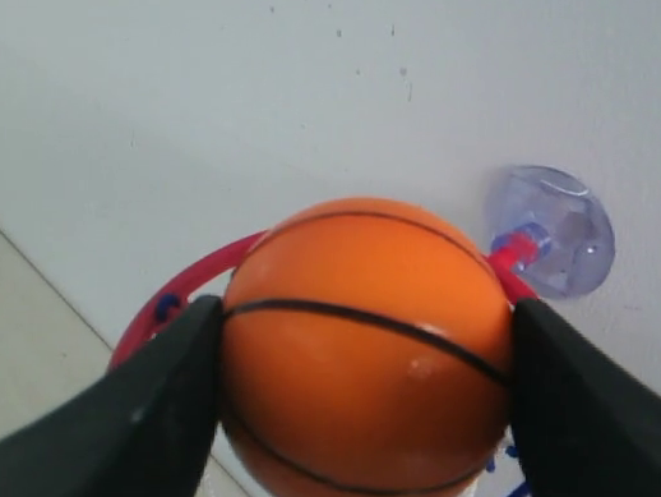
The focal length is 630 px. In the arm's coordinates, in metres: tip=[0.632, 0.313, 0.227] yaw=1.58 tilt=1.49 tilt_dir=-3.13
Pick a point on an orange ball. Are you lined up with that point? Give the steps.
Orange ball: pixel (366, 353)
Going straight down, the gripper lands at: (369, 342)
Gap right in the image: about -0.002 m
Gap up in the image: about -0.022 m
Image right, in the arm's axes = (cos(yaw), sin(yaw)) = (cos(1.58), sin(1.58)) = (-0.009, 1.000)
Image up, in the arm's axes = (-sin(yaw), cos(yaw)) = (-1.000, -0.009)
Move = gap right * image right + gap up * image up = -0.002 * (-0.009, 1.000) + (-0.022) * (-1.000, -0.009) = (0.022, -0.002) m
Goal = tip + move = (0.632, 0.313) + (0.022, -0.002) = (0.654, 0.311) m
Distance to move = sqrt(0.022^2 + (-0.002)^2) = 0.022 m
Lined up (within 0.02 m)? 0.022 >= 0.02, so no
